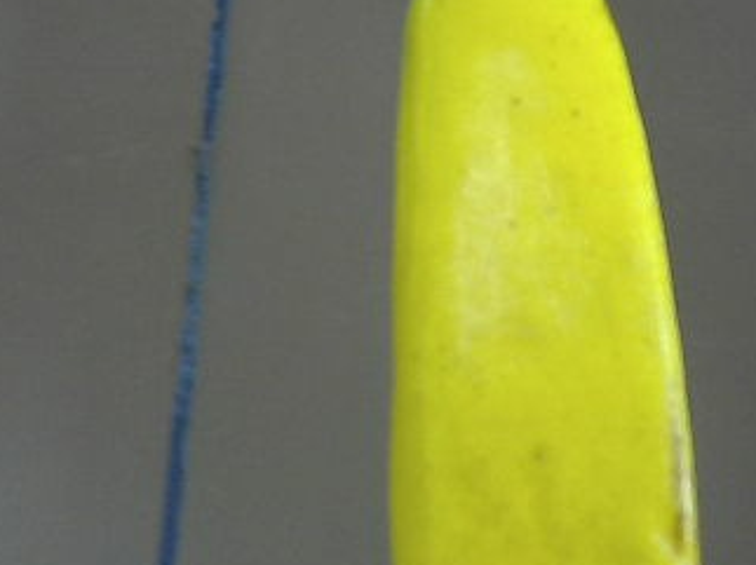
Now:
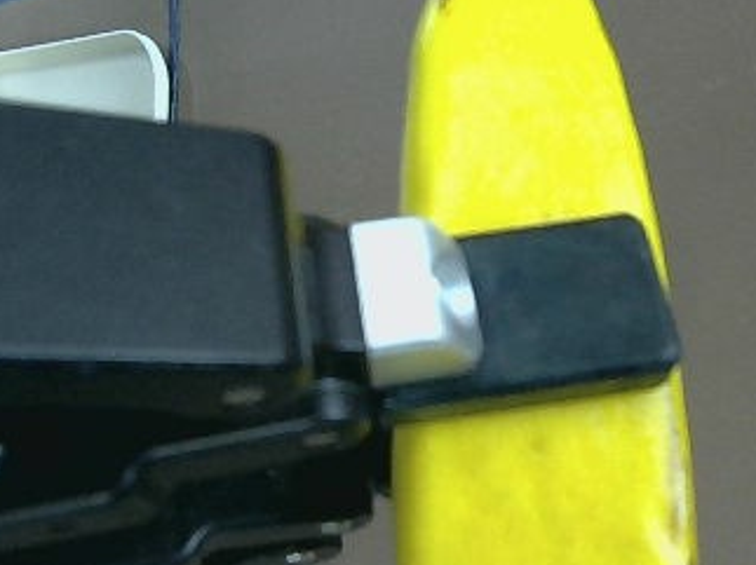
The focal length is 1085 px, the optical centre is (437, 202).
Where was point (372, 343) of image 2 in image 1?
out of view
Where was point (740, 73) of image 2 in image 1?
[92, 160]
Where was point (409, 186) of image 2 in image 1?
moved
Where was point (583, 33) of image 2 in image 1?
moved
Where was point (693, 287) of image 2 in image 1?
[42, 314]
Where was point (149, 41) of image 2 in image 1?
out of view
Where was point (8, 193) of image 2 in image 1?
out of view
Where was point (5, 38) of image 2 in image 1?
out of view
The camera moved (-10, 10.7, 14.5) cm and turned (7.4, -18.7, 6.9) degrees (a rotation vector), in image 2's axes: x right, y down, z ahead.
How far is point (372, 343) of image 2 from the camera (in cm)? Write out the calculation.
Same point in image 1: out of view, so can't triangulate
Depth ≈ 12.0 cm
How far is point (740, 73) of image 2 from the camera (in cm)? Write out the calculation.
Same point in image 1: (92, 160)
Lens distortion: small
Without the rotation = (92, 160) rotated by (-7.4, 18.7, -6.9) degrees = (462, 319)
Parallax in x = 462 − 740 = -278 px
Pixels from centre = 462 − 437 = 25 px
Depth = (focal length × move right − pixels from centre × move ahead) ÷ parallax = (1085 × (-10) − 25 × 14.5) ÷ (-278) = (-10850 − 362.5) ÷ (-278) = -11212.5 ÷ (-278) = 40.3 cm
